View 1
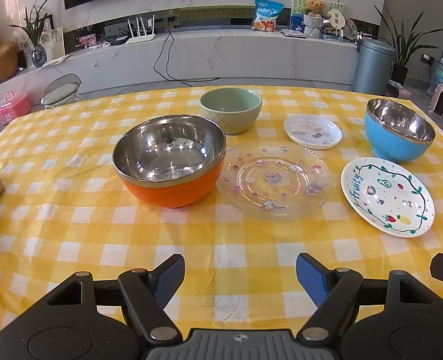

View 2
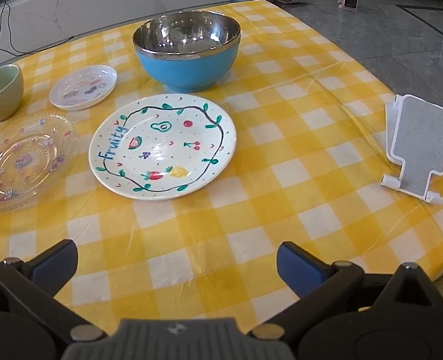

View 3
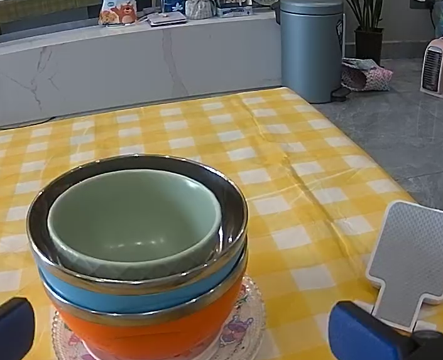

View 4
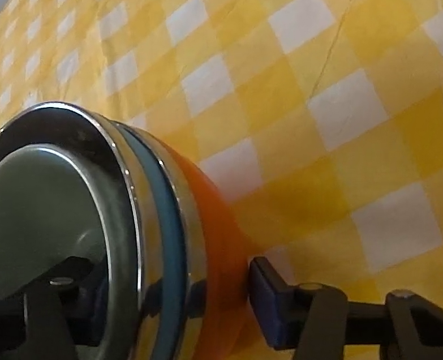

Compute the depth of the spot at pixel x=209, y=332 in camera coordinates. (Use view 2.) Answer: 5.7 centimeters.
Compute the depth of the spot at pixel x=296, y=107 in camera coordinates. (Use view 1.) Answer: 48.7 centimeters.
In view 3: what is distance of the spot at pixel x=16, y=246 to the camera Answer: 42.4 centimeters.
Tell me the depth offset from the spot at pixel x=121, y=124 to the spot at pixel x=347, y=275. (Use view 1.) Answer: -37.4 centimeters.
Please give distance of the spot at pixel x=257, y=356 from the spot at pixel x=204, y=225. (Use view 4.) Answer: 7.9 centimeters.
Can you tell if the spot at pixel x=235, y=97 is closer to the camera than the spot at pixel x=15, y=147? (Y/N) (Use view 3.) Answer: N.
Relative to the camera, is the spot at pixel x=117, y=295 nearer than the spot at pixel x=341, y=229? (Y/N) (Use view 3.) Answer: Y.
